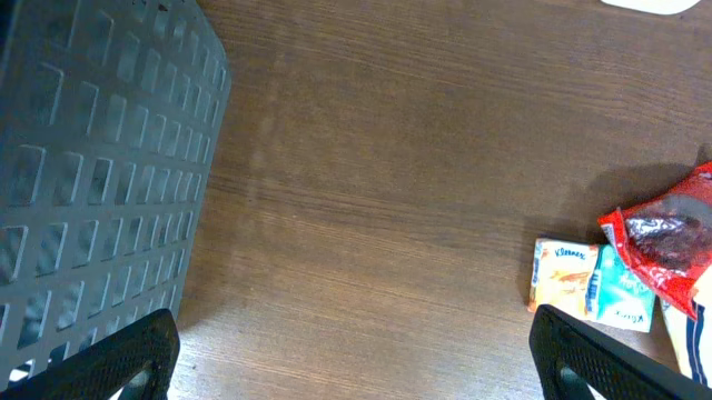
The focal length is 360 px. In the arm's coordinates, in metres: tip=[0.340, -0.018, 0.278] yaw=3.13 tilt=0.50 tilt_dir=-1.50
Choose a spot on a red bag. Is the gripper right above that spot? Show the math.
Red bag: at (659, 232)
Going straight down, the gripper lands at: (369, 244)
Gap right in the image ≈ 0.265 m
Gap up in the image ≈ 0.016 m
Image right, in the arm's axes = (cos(yaw), sin(yaw)) = (cos(3.13), sin(3.13)) = (-1.000, 0.012)
Image up, in the arm's axes = (-sin(yaw), cos(yaw)) = (-0.012, -1.000)
Move = gap right × image right + gap up × image up = 0.265 × (-1.000, 0.012) + 0.016 × (-0.012, -1.000) = (-0.265, -0.013) m
Goal = tip + move = (0.340, -0.018) + (-0.265, -0.013) = (0.075, -0.031) m
Length of the move = √((-0.265)² + (-0.013)²) = 0.265 m
Lined up (within 0.02 m)? 0.265 ≥ 0.02, so no
